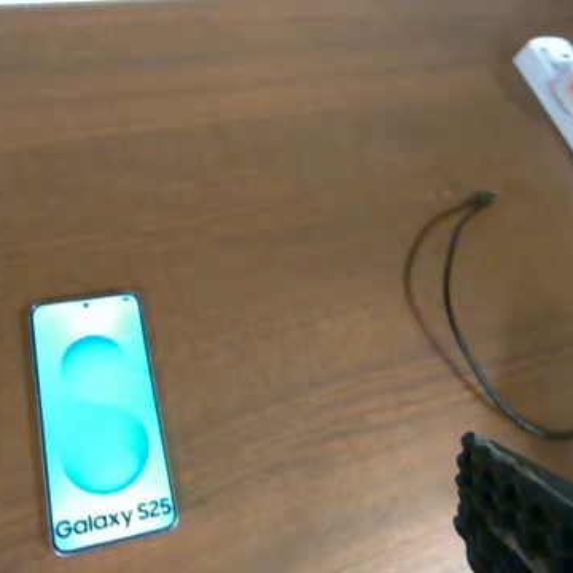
Actual length of the phone @ (112, 503), please.
1) 145 mm
2) 315 mm
1
Determine whether the phone @ (112, 503) is narrower than 200 mm.
1) No
2) Yes
2
